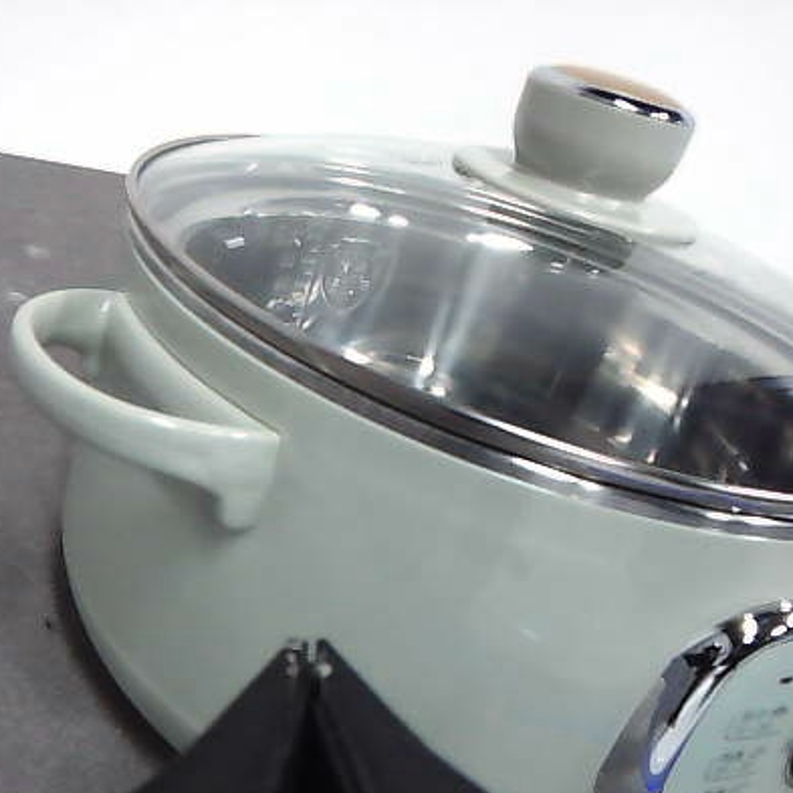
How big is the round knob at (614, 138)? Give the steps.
Real size ≈ 4.3 cm
Endpoints: (519, 107), (678, 160)
Size in pixels = √((678 − 519)² + (160 − 107)²) = 168 px
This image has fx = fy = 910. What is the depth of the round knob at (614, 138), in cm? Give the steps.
Distance from the camera = focal length × real size / size in pixels = 910 × 4.3 / 168 = 23.3 cm
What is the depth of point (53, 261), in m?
0.552
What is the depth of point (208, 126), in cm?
73.4
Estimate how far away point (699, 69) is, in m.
0.812
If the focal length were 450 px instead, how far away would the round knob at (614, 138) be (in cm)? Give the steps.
Distance from the camera = focal length × real size / size in pixels = 450 × 4.3 / 168 = 11.5 cm
